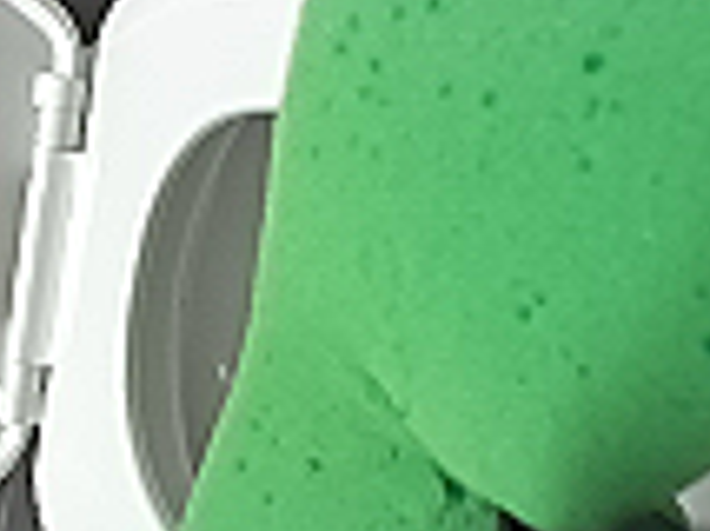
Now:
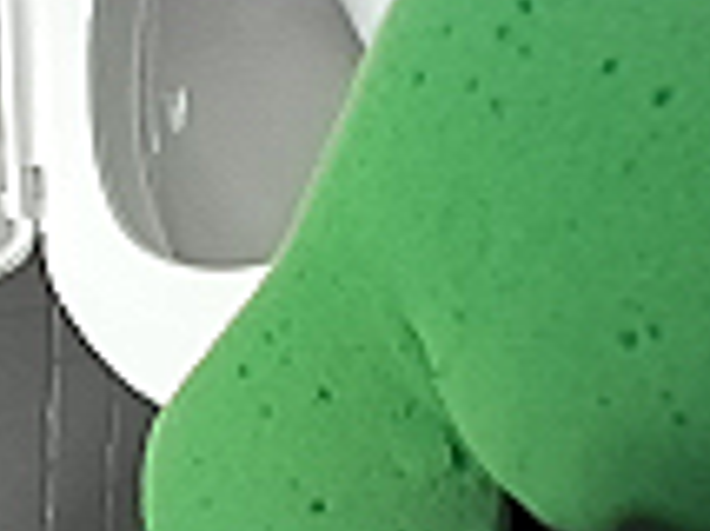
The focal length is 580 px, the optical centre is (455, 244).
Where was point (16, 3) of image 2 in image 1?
[53, 166]
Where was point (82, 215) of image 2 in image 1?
[97, 454]
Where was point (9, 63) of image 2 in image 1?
[35, 241]
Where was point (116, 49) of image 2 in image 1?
[170, 240]
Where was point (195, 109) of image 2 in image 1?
[246, 292]
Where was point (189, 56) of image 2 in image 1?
[248, 231]
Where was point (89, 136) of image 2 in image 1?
[123, 358]
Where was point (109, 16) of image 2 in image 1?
[171, 209]
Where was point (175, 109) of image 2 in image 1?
[223, 293]
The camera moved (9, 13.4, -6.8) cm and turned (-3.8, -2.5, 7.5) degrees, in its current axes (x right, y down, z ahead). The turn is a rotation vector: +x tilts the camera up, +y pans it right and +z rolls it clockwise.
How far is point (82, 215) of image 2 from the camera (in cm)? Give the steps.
Match in image 1: (97, 454)
Lens distortion: small
Corrected for the turn = (97, 454) rotated by (3.8, 2.5, -7.5) degrees = (165, 448)
Shift in y = 448 - 215 = 233 px
Pixels from centre = 448 - 244 = 204 px
Depth = (focal length · move down - pixels from centre · move ahead) / shift = (580 · 13.4 - 204 · (-6.8)) / 233 = (7772 - (-1387.2)) / 233 = 9159.2 / 233 = 39.3 cm
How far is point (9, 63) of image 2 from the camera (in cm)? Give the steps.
Match in image 1: (35, 241)
Lens distortion: small
Corrected for the turn = (35, 241) rotated by (3.8, 2.5, -7.5) degrees = (73, 255)
Shift in y = 255 - 63 = 192 px
Pixels from centre = 255 - 244 = 11 px
Depth = (focal length · move down - pixels from centre · move ahead) / shift = (580 · 13.4 - 11 · (-6.8)) / 192 = (7772 - (-74.8)) / 192 = 7846.8 / 192 = 40.9 cm
